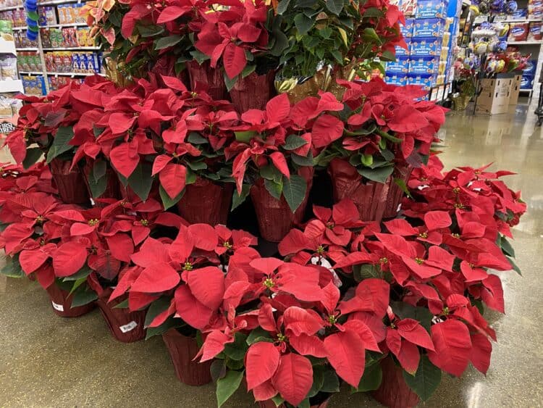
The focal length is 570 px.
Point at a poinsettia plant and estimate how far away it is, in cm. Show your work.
Location: (382, 129)
Opposite edges: (317, 146), (444, 110)
Size in pixels = sqrt((444 - 317)^2 + (146 - 110)^2) = 132 px
True size ≈ 37.1 cm
Depth = focal length * true size / size in pixels = 570 * 37.1 / 132 = 160.2 cm
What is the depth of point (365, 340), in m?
1.445
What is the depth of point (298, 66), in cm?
162.9
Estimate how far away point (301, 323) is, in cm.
143.2
